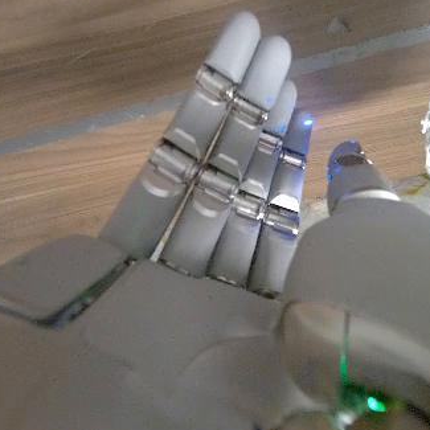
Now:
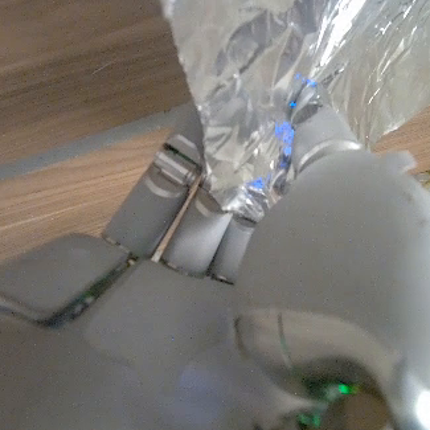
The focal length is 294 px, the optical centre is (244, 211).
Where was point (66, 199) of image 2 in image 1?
[53, 180]
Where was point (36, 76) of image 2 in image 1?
[15, 60]
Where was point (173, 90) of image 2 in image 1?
[157, 81]
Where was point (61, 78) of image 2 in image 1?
[41, 64]
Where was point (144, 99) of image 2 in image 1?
[127, 89]
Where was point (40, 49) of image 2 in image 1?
[17, 34]
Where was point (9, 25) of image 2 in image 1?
out of view
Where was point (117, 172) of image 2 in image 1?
[102, 158]
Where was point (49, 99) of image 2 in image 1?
[30, 84]
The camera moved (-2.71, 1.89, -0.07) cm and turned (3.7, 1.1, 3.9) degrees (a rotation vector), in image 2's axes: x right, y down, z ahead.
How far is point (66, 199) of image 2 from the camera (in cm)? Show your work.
In image 1: (53, 180)
Lens distortion: small
With the camera's turn undone = (53, 180) rotated by (-3.7, -1.1, -3.9) degrees = (44, 212)
Disparity in x = 44 - 66 = -22 px
Pixels from centre = 44 - 244 = -200 px
Depth = (focal length · move right - pixels from centre · move ahead) / disparity = (294 · (-2.71) - (-200) · (-0.07)) / (-22) = (-796.74 - 14) / (-22) = -810.74 / (-22) = 36.9 cm
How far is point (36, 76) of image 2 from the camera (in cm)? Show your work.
In image 1: (15, 60)
Lens distortion: small, but non-square pixels can throw off triangulation
Depth by eye ≈ 25.1 cm
